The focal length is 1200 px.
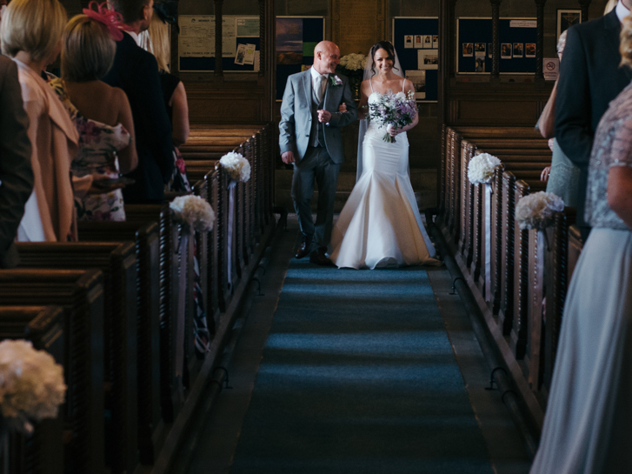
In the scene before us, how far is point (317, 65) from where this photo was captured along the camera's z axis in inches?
345

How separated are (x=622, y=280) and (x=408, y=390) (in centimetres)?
281

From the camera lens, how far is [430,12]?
14.3 meters

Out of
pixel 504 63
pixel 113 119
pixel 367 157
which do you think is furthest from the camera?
pixel 504 63

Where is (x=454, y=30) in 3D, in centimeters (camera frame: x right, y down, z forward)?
(130, -194, 1120)

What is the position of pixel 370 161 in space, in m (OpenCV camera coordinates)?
(0.40, -0.56, 8.83)

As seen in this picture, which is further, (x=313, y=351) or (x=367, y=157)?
(x=367, y=157)

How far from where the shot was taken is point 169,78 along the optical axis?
207 inches

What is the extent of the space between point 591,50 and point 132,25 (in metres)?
2.01

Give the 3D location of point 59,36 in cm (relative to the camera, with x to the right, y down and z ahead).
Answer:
(-81, -63, 374)

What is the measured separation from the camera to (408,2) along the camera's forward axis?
47.2ft

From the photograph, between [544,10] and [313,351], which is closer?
[313,351]

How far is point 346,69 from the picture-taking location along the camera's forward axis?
9696 millimetres

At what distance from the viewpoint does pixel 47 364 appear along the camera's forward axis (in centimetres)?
216

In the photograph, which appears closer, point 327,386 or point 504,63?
point 327,386

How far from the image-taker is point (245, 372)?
5.78 meters

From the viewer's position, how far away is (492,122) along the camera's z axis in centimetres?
1134

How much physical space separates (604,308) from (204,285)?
3206 mm

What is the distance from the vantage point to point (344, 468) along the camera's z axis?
4365 millimetres

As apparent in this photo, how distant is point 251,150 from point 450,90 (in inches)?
118

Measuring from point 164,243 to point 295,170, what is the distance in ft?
15.3

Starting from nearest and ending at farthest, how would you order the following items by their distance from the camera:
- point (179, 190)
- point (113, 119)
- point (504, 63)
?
point (113, 119) → point (179, 190) → point (504, 63)

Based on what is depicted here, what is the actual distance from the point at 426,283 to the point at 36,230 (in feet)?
15.3
